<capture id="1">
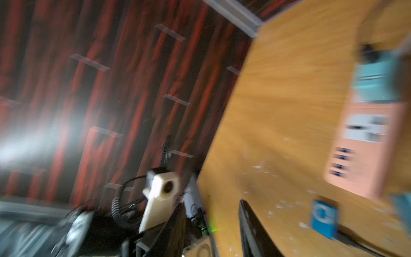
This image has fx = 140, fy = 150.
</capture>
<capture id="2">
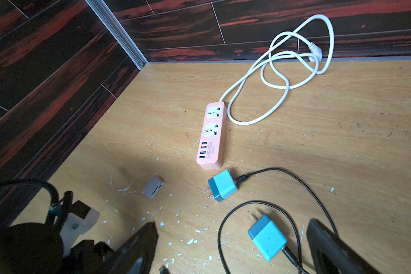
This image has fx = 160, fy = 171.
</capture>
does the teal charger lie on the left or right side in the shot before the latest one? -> right
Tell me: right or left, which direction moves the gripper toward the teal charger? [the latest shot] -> right
